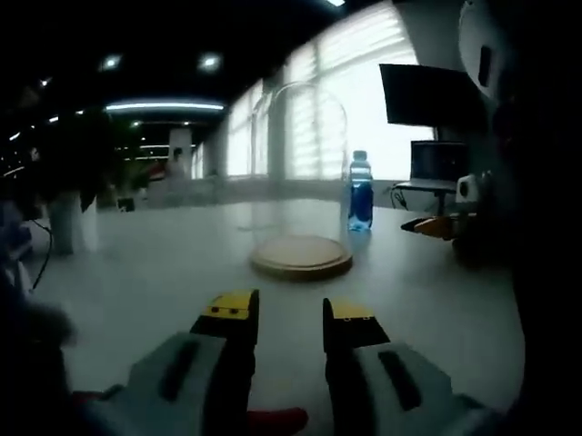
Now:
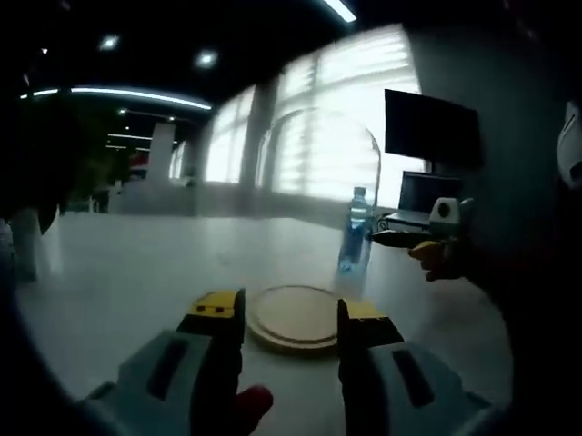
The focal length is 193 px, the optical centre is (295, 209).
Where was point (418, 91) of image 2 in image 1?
[415, 62]
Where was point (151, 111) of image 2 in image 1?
[164, 119]
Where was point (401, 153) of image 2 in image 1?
[404, 122]
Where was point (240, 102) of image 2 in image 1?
[251, 97]
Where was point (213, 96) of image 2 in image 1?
[223, 96]
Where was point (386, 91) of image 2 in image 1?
[381, 65]
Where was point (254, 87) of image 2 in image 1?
[261, 82]
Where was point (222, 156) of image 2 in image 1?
[240, 152]
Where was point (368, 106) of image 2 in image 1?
[372, 84]
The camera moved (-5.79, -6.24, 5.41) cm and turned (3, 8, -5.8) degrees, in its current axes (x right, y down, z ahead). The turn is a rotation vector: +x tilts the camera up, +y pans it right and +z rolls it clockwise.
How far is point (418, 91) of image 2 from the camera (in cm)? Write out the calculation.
Same point in image 1: (415, 62)
Lens distortion: too large to triangulate
Depth by eye: about 107.5 cm
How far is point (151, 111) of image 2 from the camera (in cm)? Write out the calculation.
Same point in image 1: (164, 119)
Lens distortion: too large to triangulate
Depth by eye: about 317.5 cm
